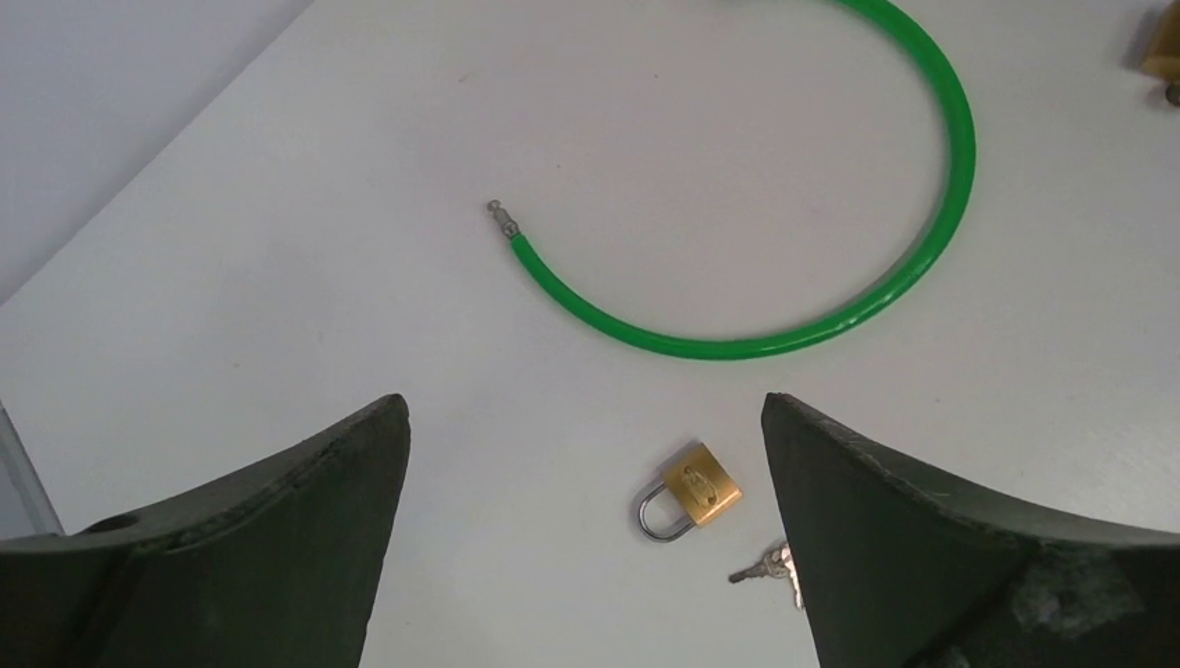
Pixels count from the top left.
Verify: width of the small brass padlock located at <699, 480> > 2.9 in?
No
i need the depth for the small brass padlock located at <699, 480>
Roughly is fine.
0.33 m
